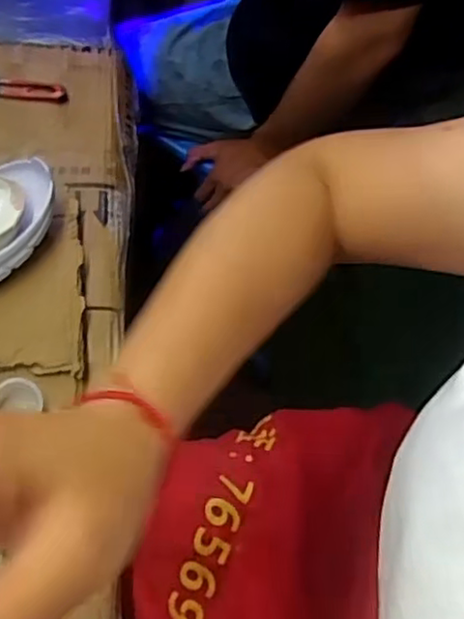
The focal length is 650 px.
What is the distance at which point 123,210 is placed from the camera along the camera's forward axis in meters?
0.570

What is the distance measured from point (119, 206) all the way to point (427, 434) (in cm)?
35.5

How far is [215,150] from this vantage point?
88.0cm

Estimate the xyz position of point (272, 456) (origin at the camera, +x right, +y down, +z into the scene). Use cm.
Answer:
(2.9, 11.4, 53.9)

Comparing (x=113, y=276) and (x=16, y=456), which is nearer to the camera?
(x=16, y=456)

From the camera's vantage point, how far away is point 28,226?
48.8 centimetres

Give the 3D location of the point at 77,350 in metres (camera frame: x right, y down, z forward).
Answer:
(-0.116, 0.029, 0.481)

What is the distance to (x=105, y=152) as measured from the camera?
58.6 cm

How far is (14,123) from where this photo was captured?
59.2 centimetres

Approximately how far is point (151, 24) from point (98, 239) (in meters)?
0.464

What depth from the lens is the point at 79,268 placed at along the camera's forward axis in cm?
50.7

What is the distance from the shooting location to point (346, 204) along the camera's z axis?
33.2cm

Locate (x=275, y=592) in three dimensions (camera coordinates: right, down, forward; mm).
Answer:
(27, 186, 464)

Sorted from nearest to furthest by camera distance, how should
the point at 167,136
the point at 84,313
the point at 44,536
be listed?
the point at 44,536 → the point at 84,313 → the point at 167,136

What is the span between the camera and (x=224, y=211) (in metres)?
0.344

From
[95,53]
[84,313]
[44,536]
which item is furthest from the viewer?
[95,53]

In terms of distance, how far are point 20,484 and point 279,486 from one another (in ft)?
1.177

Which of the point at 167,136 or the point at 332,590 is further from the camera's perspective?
the point at 167,136

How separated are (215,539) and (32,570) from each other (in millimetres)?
343

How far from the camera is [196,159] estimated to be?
88.7cm

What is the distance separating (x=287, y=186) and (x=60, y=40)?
1.445ft

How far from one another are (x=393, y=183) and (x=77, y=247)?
280mm

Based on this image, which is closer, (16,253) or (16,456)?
(16,456)
